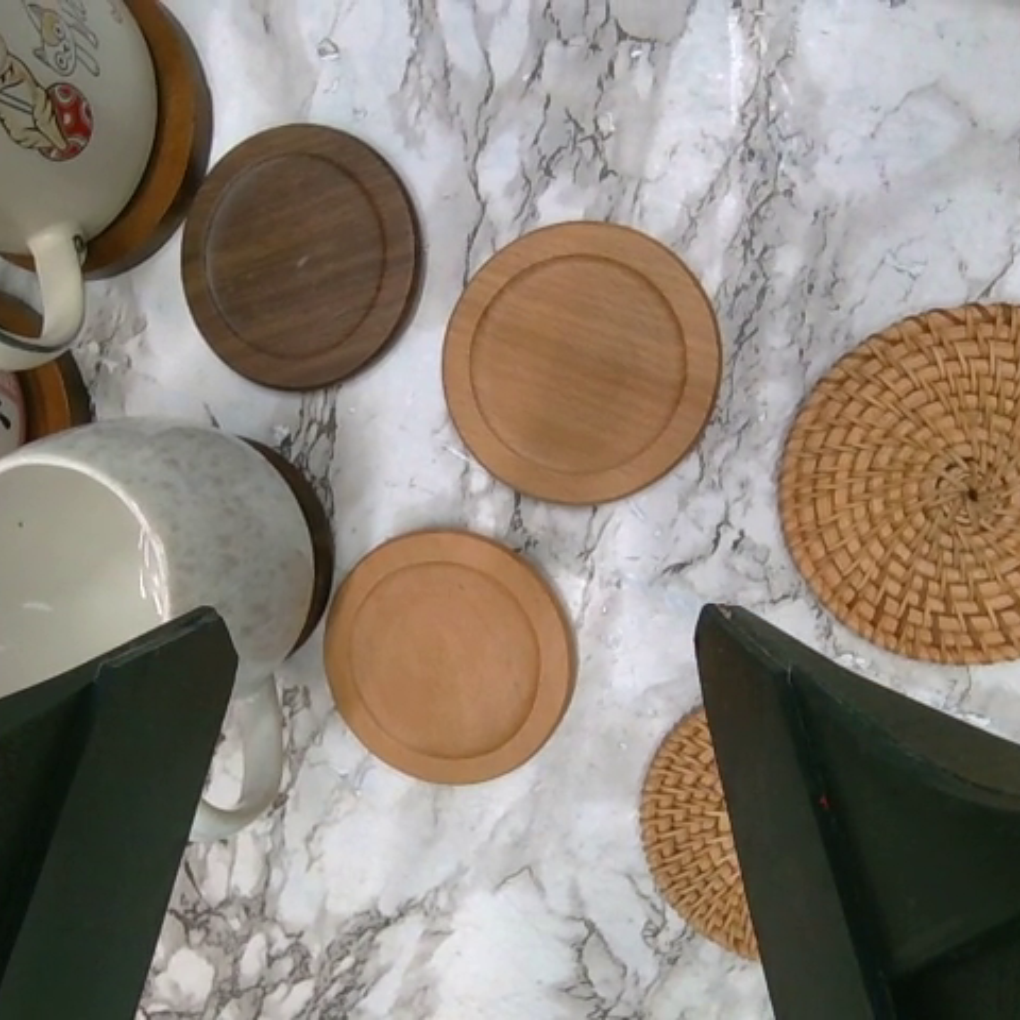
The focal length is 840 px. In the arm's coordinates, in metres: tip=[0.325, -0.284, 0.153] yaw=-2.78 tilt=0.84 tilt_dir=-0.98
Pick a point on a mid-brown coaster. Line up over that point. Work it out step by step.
Mid-brown coaster: pixel (978, 479)
Where the gripper would land: (577, 552)
Error right in the image ≈ 0.120 m
Error up in the image ≈ 0.025 m
Image right, in the arm's axes = (cos(yaw), sin(yaw)) = (cos(-2.78), sin(-2.78)) = (-0.935, -0.354)
Image up, in the arm's axes = (-sin(yaw), cos(yaw)) = (0.354, -0.935)
Move = error right × image right + error up × image up = 0.120 × (-0.935, -0.354) + 0.025 × (0.354, -0.935) = (-0.103, -0.066) m
Target = tip + move = (0.325, -0.284) + (-0.103, -0.066) = (0.222, -0.350) m
Length of the move = √((-0.103)² + (-0.066)²) = 0.122 m
Lined up before moving (within 0.02 m)? 0.122 ≥ 0.02, so no
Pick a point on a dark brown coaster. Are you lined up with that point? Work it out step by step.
Dark brown coaster: pixel (304, 234)
Where the gripper would land: (577, 552)
Error right in the image ≈ -0.093 m
Error up in the image ≈ 0.109 m
Image right, in the arm's axes = (cos(yaw), sin(yaw)) = (cos(-2.78), sin(-2.78)) = (-0.935, -0.354)
Image up, in the arm's axes = (-sin(yaw), cos(yaw)) = (0.354, -0.935)
Move = error right × image right + error up × image up = -0.093 × (-0.935, -0.354) + 0.109 × (0.354, -0.935) = (0.126, -0.069) m
Target = tip + move = (0.325, -0.284) + (0.126, -0.069) = (0.451, -0.353) m
Length of the move = √(0.126² + (-0.069)²) = 0.144 m
Lined up (within 0.02 m)? 0.144 ≥ 0.02, so no
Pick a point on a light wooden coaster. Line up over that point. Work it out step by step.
Light wooden coaster: pixel (583, 351)
Where the gripper would land: (577, 552)
Error right in the image ≈ 0.003 m
Error up in the image ≈ 0.066 m
Image right, in the arm's axes = (cos(yaw), sin(yaw)) = (cos(-2.78), sin(-2.78)) = (-0.935, -0.354)
Image up, in the arm's axes = (-sin(yaw), cos(yaw)) = (0.354, -0.935)
Move = error right × image right + error up × image up = 0.003 × (-0.935, -0.354) + 0.066 × (0.354, -0.935) = (0.021, -0.063) m
Target = tip + move = (0.325, -0.284) + (0.021, -0.063) = (0.346, -0.347) m
Length of the move = √(0.021² + (-0.063)²) = 0.066 m
Lined up before moving (within 0.02 m)? 0.066 ≥ 0.02, so no
